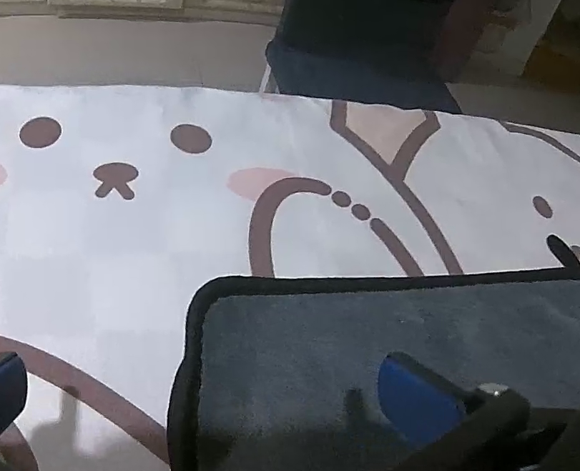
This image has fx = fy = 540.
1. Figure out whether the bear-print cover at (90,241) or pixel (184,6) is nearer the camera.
The bear-print cover at (90,241) is the nearer one.
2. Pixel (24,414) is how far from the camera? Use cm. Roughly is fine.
That's 18 centimetres.
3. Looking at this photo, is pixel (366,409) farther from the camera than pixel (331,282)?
Nope
